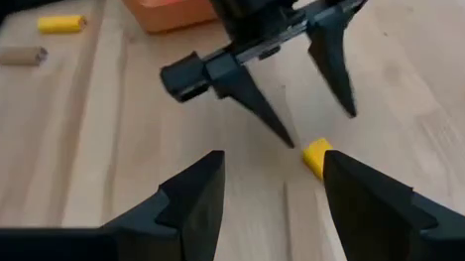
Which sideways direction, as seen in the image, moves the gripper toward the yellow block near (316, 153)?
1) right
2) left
1) right

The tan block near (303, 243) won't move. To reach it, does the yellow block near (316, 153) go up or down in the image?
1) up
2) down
2) down

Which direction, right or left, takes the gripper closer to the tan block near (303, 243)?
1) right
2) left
1) right

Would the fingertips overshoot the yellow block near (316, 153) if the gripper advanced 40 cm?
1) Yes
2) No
1) Yes

